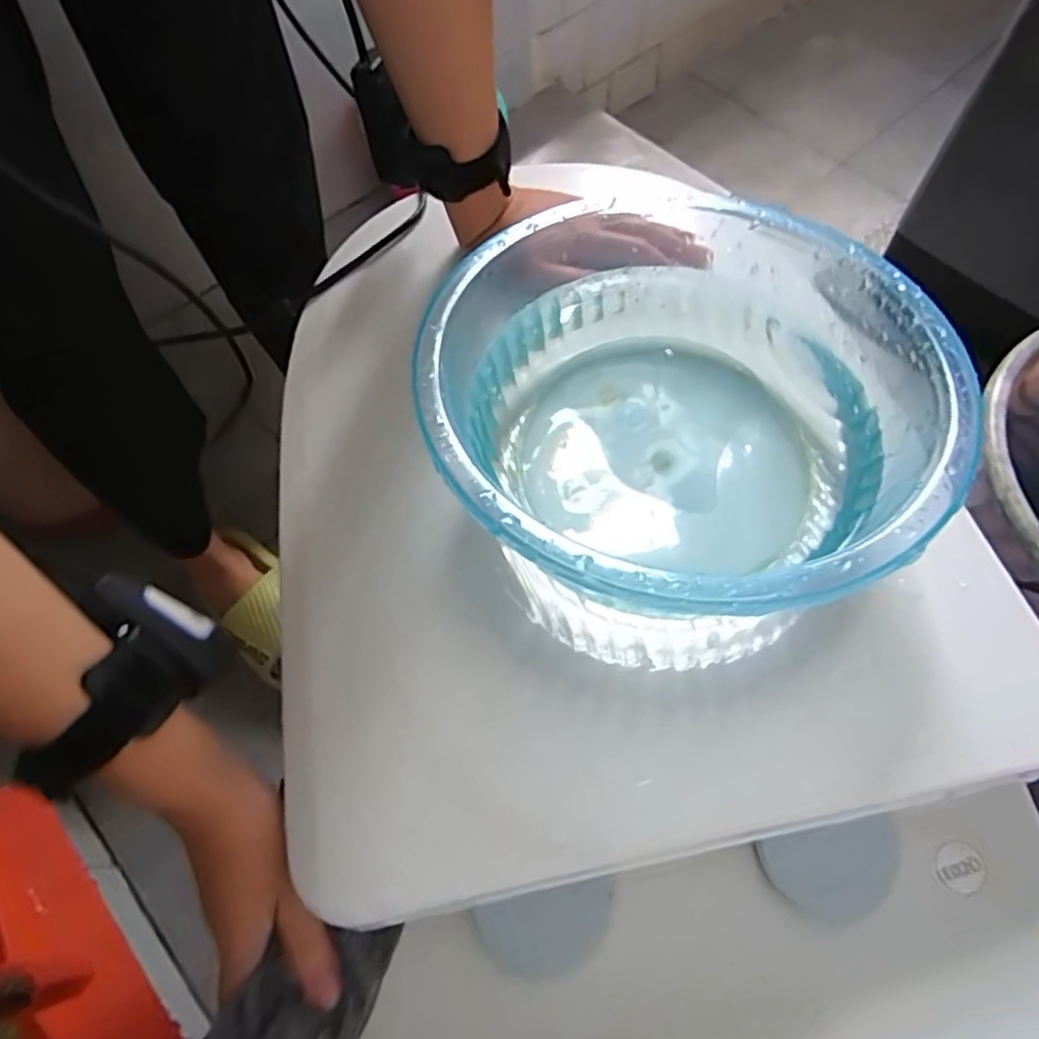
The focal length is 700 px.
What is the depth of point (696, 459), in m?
0.305
